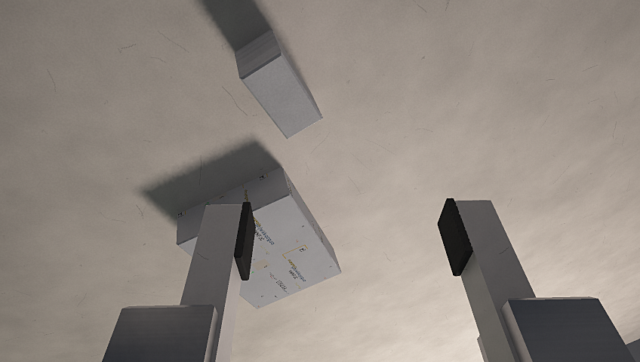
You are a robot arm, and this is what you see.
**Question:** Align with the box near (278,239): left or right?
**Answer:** Left

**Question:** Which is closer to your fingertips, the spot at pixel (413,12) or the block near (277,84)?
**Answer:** The block near (277,84)

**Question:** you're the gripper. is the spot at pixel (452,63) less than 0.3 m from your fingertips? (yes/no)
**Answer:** Yes

